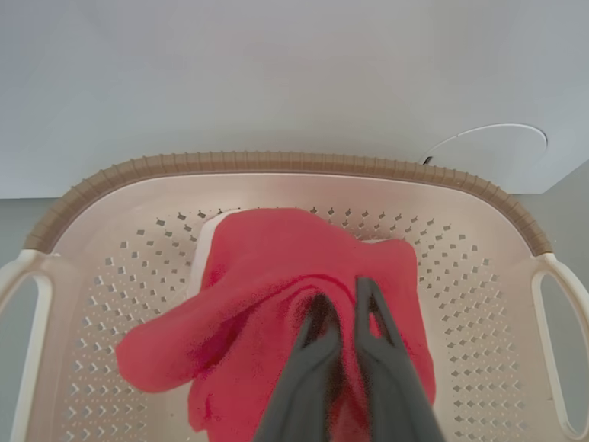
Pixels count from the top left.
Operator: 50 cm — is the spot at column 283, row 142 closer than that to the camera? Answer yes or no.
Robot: yes
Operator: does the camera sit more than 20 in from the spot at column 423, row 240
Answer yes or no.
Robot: no
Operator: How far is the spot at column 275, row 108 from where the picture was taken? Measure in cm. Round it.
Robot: 25 cm
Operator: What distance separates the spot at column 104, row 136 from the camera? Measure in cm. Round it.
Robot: 27 cm
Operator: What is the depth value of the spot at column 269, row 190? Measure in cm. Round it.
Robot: 26 cm
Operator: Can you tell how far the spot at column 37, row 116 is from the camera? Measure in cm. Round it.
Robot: 25 cm
